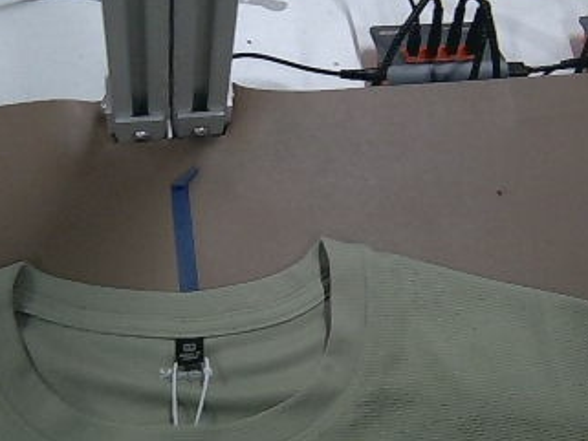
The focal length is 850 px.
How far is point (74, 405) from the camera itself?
1.344ft

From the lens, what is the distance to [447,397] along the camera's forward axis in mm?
437

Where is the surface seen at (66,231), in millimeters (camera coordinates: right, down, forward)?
(-121, 6, 450)

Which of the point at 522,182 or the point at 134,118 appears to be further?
the point at 522,182

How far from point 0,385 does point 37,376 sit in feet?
0.06

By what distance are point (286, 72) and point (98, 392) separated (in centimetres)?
31.3

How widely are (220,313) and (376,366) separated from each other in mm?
86

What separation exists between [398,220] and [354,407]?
112mm

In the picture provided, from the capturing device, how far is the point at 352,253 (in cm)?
46.2

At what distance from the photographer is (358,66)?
655 mm

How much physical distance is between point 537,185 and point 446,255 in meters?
0.08

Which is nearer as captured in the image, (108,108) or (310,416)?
(310,416)

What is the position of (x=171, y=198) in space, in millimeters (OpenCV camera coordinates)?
(-68, -12, 467)

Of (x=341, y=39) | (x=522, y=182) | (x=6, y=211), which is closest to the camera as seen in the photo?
(x=6, y=211)

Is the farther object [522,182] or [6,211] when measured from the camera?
[522,182]

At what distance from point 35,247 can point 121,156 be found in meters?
0.07

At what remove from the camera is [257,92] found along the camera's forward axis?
0.50 m

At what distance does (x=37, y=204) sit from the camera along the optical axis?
455 mm

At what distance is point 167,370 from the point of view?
42.4 centimetres

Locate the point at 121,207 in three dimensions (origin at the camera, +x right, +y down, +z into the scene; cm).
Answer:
(-9.4, -0.7, 46.0)

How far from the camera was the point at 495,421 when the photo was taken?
1.428 feet

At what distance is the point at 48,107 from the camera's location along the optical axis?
1.570 ft

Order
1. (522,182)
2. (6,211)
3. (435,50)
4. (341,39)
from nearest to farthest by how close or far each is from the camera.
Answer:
(6,211) → (522,182) → (435,50) → (341,39)
